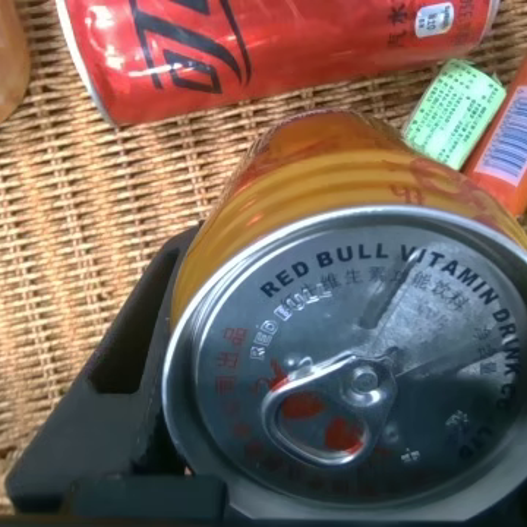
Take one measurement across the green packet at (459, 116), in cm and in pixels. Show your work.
True size ≈ 2.8 cm
Opposite edges: (425, 95), (483, 132)
Size in the image = √((483 − 425)² + (132 − 95)²) = 69 px
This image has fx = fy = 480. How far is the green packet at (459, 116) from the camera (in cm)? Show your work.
Distance from the camera = focal length × true size ÷ size in the image = 480 × 2.8 ÷ 69 = 19.5 cm
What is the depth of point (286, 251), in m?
0.07
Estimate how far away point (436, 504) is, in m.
0.08
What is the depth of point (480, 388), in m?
0.08
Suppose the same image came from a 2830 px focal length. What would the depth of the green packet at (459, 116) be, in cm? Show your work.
Distance from the camera = focal length × true size ÷ size in the image = 2830 × 2.8 ÷ 69 = 114.8 cm
